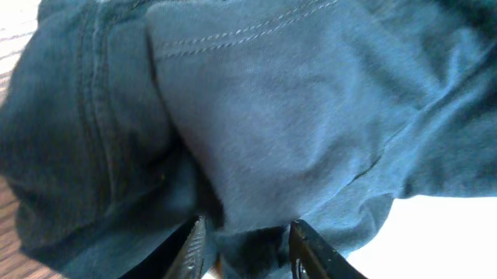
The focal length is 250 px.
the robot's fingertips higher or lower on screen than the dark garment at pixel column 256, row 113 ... lower
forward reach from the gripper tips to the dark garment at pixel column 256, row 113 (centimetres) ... 1.7
